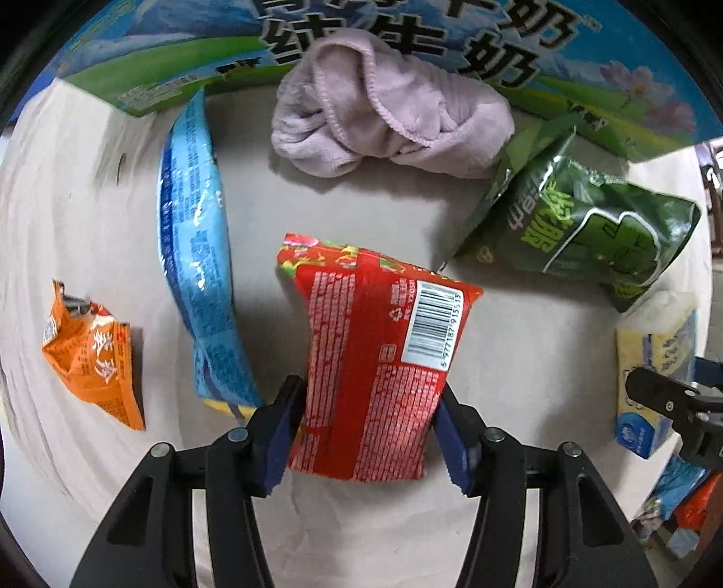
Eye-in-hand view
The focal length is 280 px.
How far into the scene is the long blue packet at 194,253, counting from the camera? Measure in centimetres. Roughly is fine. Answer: 11 cm
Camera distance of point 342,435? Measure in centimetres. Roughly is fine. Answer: 10 cm
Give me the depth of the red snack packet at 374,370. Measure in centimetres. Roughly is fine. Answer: 9 cm
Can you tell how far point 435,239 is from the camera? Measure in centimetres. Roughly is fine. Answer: 12 cm
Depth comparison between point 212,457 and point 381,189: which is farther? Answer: point 381,189
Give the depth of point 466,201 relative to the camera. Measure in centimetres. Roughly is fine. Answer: 12 cm
